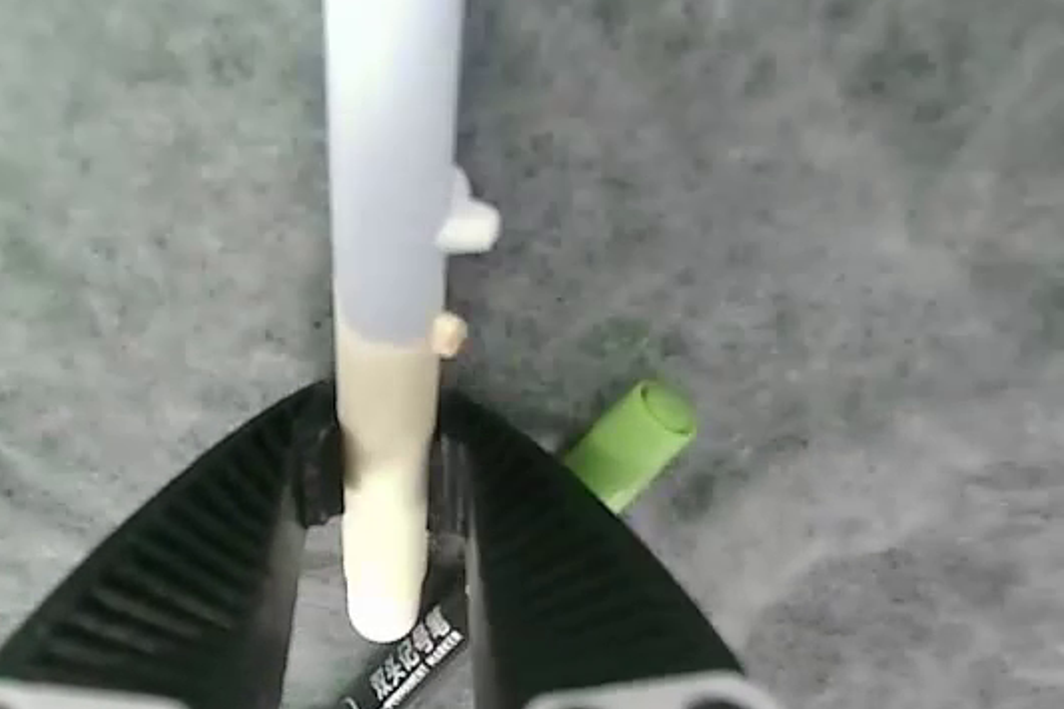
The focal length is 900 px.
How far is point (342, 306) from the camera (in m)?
0.097
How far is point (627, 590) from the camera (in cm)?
9.1
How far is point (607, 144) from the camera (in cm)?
8.8
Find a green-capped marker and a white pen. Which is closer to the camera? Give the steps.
Green-capped marker: pixel (625, 442), depth ≈ 10.8 cm
White pen: pixel (390, 94), depth ≈ 7.7 cm
Comparison: 7.7 < 10.8
Closer: white pen
